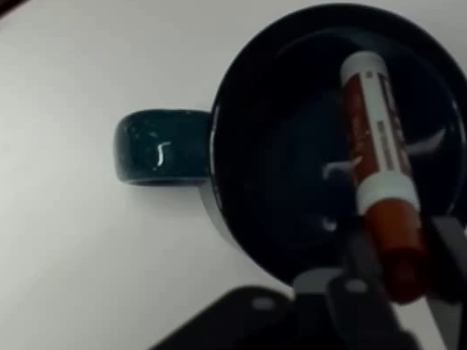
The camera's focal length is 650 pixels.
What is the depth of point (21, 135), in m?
0.290
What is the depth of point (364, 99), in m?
0.212
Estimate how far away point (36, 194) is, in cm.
29.1
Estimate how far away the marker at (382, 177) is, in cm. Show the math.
Actual size ≈ 1.6 cm
Edges: (356, 184), (410, 170)
Apparent size = √((410 − 356)² + (184 − 170)²) = 56 px
Depth = focal length × actual size / apparent size = 650 × 1.6 / 56 = 18.6 cm
